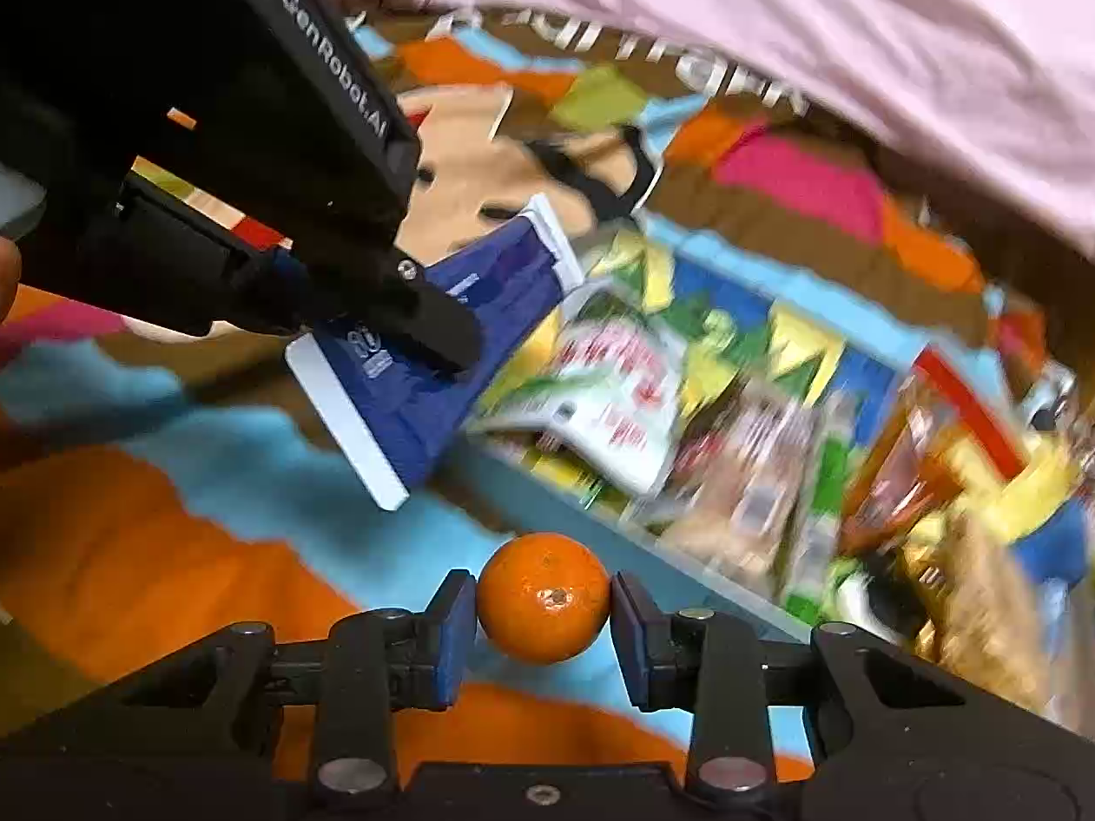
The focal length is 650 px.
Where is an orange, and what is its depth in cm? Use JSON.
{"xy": [542, 598], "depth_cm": 12.8}
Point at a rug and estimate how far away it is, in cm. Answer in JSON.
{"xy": [127, 528], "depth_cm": 16.4}
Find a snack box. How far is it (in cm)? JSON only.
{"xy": [616, 523], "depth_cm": 21.1}
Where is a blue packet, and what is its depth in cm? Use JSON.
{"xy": [423, 423], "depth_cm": 15.2}
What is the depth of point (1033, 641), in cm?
20.6
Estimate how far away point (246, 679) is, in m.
0.072
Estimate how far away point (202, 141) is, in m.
0.082
